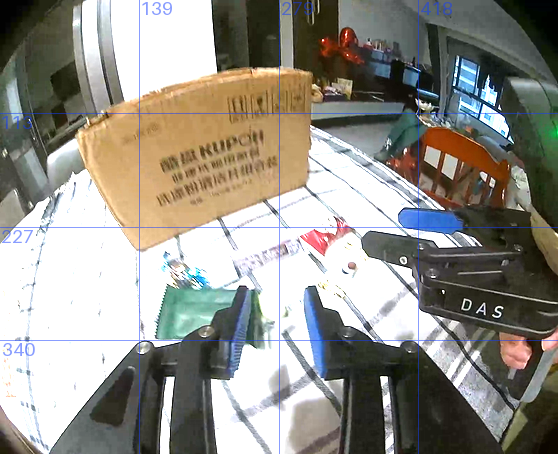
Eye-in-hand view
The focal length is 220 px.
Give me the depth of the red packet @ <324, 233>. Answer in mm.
Around 205mm.

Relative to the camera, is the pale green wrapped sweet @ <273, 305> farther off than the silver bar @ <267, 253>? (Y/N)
N.

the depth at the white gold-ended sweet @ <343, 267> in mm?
Around 188mm.

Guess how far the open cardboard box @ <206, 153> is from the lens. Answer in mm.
Around 181mm.

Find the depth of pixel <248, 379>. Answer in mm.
Around 135mm.

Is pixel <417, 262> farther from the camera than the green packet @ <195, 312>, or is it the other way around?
The green packet @ <195, 312>.

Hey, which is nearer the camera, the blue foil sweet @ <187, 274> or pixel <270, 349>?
Pixel <270, 349>.

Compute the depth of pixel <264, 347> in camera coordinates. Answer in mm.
Around 153mm.

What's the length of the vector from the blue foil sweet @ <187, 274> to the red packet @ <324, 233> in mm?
Around 135mm.

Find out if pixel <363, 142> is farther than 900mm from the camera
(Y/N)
Y.

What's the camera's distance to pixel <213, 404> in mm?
Around 120mm.

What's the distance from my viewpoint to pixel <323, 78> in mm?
Around 2045mm.

